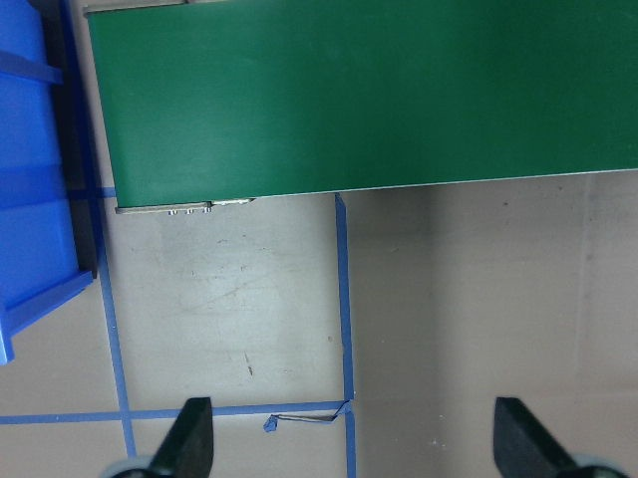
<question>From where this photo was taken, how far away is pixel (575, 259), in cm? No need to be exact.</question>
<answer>approximately 46cm</answer>
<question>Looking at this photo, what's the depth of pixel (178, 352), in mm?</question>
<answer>approximately 480mm</answer>
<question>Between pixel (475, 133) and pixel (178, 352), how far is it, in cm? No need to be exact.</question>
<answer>approximately 36cm</answer>
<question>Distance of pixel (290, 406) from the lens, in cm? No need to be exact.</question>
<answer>approximately 49cm</answer>
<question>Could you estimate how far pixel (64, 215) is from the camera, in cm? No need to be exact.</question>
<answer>approximately 44cm</answer>
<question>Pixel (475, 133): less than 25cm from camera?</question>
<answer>no</answer>
